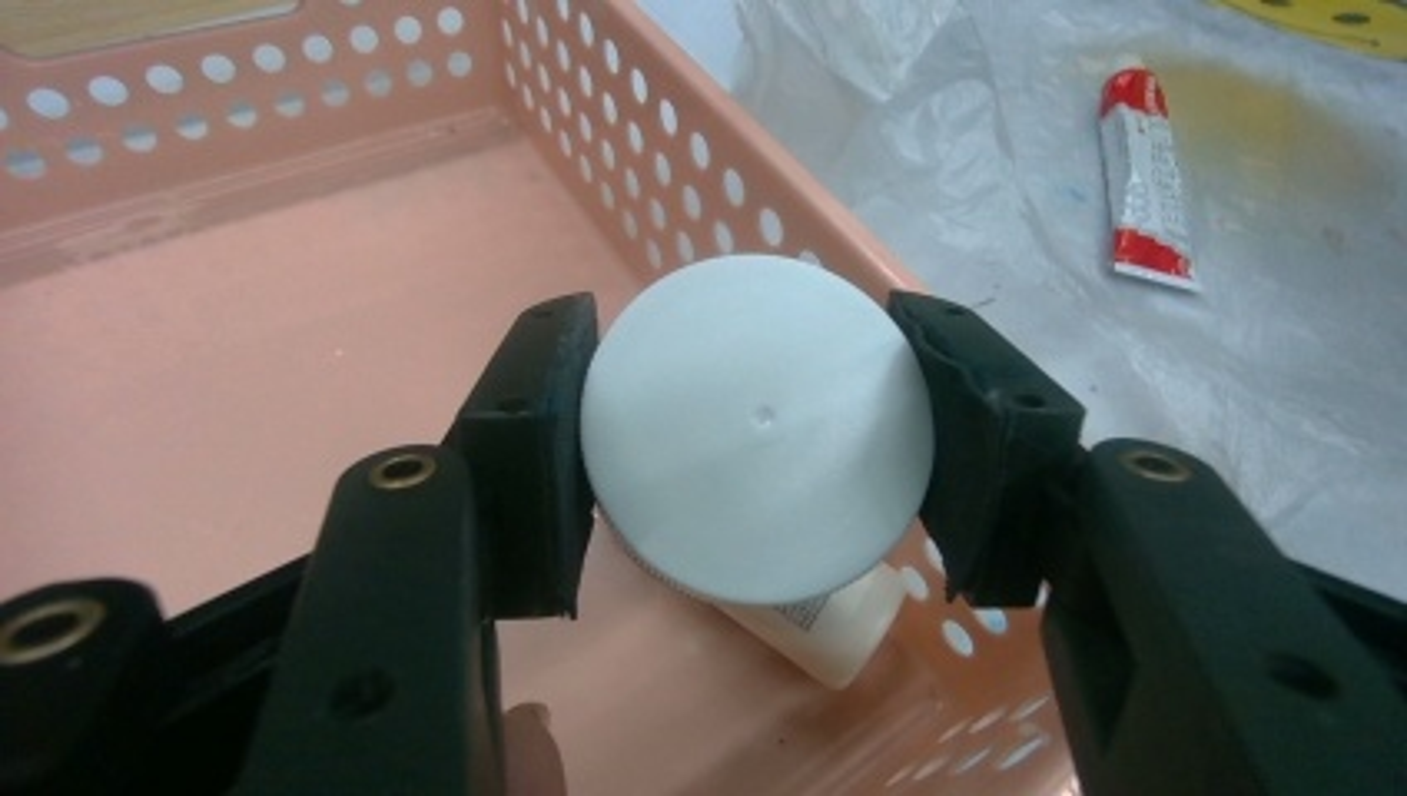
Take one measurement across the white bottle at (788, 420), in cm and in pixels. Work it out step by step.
Physical span ~ 4.6 cm
Opposite edges: (677, 589), (867, 301)
Span in pixels = sqrt((867 - 677)**2 + (589 - 301)**2) = 345 px
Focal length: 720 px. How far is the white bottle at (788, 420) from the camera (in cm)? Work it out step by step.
Depth = focal length * physical span / span in pixels = 720 * 4.6 / 345 = 9.6 cm
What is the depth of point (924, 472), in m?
0.091
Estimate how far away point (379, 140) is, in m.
0.263
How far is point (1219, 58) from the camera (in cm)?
35.4
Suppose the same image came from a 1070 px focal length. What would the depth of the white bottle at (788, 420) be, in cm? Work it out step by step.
Depth = focal length * physical span / span in pixels = 1070 * 4.6 / 345 = 14.3 cm
